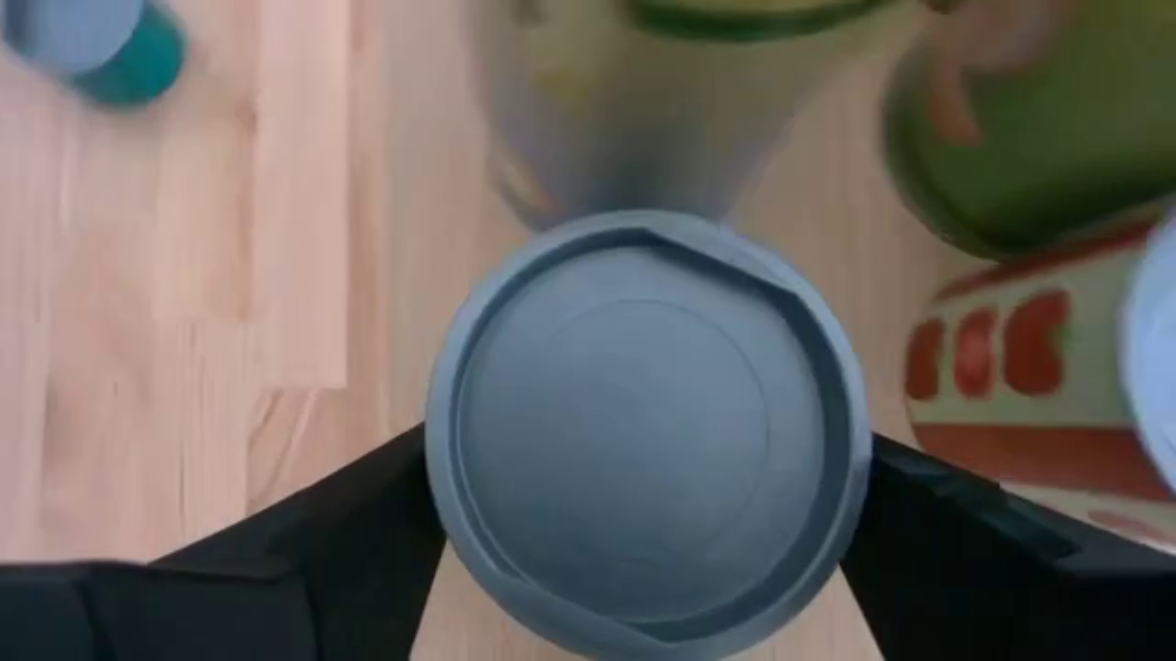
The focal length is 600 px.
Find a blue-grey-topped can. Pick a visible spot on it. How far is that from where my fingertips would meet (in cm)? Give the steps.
Where the fingertips would meet: pixel (641, 437), depth ≈ 10.9 cm
Blue-grey-topped can: pixel (642, 467), depth ≈ 8.6 cm
Forward = object depth − fingertip depth = 8.6 − 10.9 = -2.3 cm
Right of the fingertips ≈ -0.2 cm
Down from the fingertips ≈ 0.0 cm
Straight-line distance = √(forward² + right² + down²) = √((-2.3)² + (-0.2)² + 0.0²) = 2.3 cm
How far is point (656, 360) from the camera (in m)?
0.088
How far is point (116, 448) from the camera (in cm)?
27.2
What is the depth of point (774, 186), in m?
0.151
